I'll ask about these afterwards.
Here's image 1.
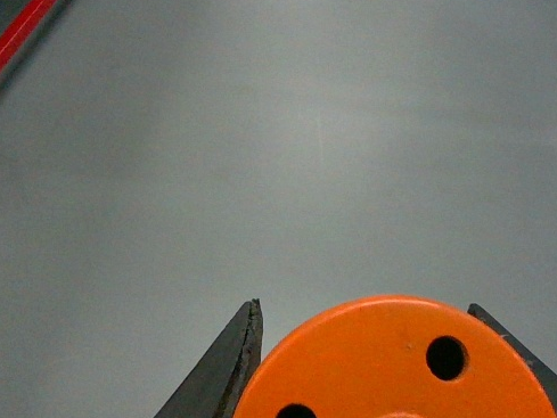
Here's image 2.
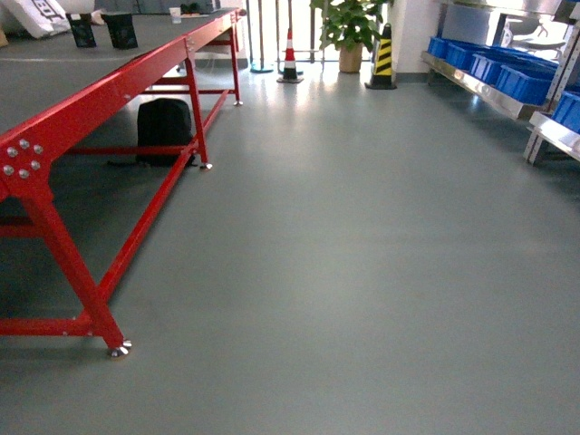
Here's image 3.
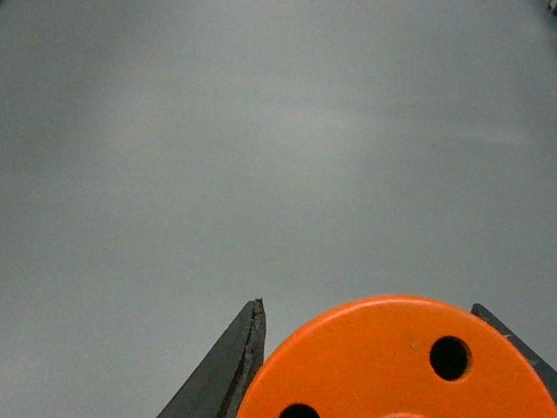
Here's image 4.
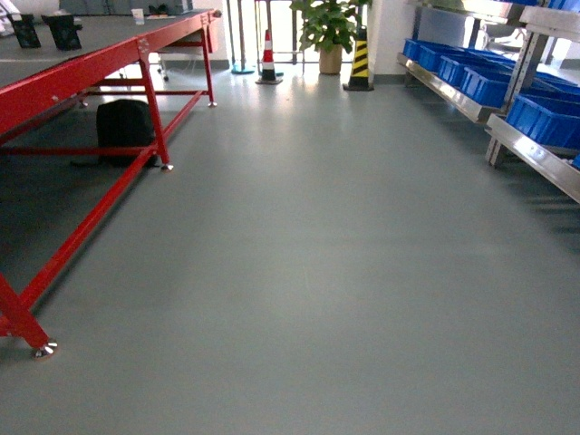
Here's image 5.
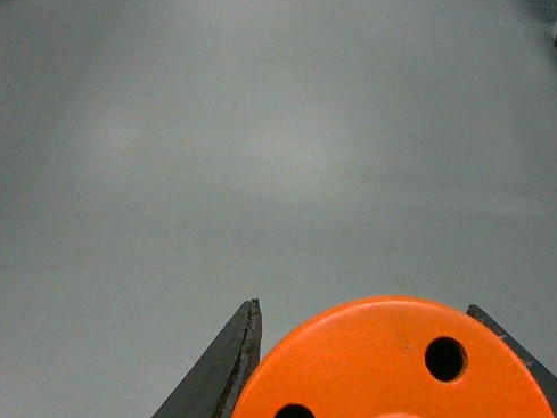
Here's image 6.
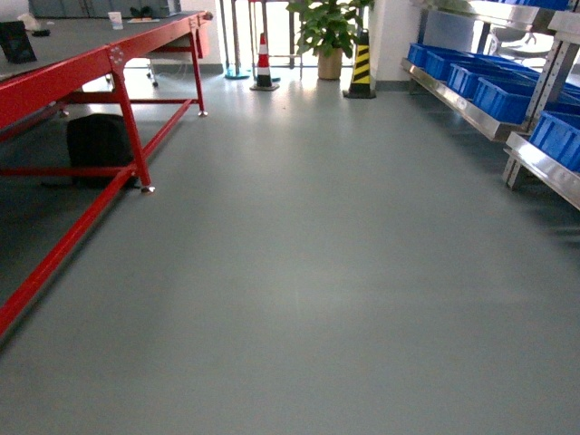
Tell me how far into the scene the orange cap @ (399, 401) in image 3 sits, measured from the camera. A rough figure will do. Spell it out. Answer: Six centimetres.
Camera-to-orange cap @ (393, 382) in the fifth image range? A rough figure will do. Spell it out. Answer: Six centimetres.
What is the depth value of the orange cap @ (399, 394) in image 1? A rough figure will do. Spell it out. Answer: Six centimetres.
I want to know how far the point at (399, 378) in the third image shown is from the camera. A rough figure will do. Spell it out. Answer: Six centimetres.
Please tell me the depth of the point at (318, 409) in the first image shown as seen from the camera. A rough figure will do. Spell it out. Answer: Six centimetres.
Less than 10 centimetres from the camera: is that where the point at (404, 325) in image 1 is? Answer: Yes.
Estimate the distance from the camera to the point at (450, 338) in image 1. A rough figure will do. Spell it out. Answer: Six centimetres.
